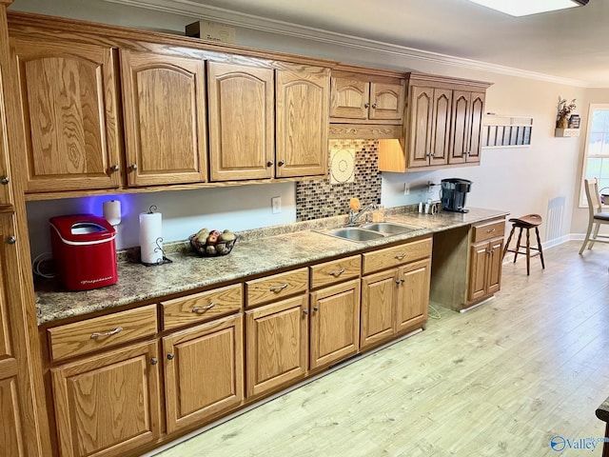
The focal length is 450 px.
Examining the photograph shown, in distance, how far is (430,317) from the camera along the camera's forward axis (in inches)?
160

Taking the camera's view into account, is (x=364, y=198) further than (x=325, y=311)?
Yes

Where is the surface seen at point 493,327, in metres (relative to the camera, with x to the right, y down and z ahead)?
(1.62, 0.85, 3.87)

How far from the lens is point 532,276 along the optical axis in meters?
5.35

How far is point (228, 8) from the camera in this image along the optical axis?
2689 millimetres

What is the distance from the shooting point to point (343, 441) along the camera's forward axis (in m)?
2.41

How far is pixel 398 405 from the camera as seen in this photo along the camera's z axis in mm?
2738

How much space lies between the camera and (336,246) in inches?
118

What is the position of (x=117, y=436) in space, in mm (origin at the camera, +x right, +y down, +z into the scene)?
(-868, 965, 2102)

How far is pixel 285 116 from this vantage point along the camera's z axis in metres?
2.82

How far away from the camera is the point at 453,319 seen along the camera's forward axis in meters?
4.04

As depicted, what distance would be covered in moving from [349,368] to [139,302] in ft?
5.38

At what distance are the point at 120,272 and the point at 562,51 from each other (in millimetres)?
4175

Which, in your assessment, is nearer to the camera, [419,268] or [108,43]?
[108,43]

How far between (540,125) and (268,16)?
4.55 m

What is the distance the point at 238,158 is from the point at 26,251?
126 centimetres

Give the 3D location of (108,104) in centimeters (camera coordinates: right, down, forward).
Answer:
(-92, -58, 212)

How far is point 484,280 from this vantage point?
4.26 metres

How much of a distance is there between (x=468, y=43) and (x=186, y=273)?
2.97m

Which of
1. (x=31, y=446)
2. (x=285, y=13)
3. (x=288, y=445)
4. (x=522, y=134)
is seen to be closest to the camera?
(x=31, y=446)

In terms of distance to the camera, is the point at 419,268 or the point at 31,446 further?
the point at 419,268

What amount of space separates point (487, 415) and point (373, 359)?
865mm

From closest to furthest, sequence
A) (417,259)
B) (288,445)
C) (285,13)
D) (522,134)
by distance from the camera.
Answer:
1. (288,445)
2. (285,13)
3. (417,259)
4. (522,134)
